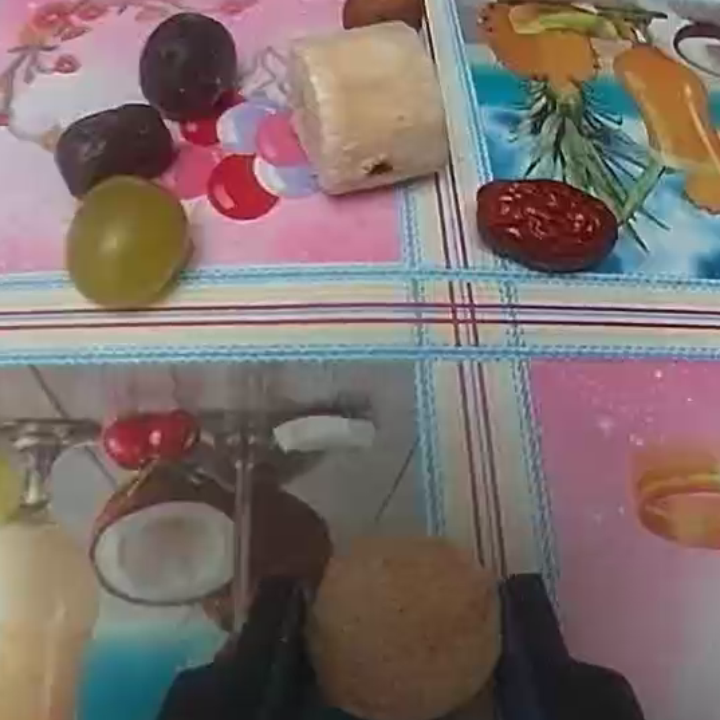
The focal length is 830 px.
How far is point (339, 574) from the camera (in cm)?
11.9
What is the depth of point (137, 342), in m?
0.15
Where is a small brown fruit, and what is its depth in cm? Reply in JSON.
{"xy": [382, 4], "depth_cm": 19.4}
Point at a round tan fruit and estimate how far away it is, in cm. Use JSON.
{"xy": [402, 628], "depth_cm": 11.0}
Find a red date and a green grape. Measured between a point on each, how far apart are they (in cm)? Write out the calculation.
Red date: at (546, 225), depth ≈ 16.3 cm
Green grape: at (128, 239), depth ≈ 14.7 cm
Gap across the image ≈ 8.1 cm
Depth gap = 16.3 − 14.7 = 1.6 cm
Straight-line distance = √(gap across the image² + depth gap²) = √(8.1² + 1.6²) = 8.3 cm
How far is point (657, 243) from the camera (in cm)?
18.1
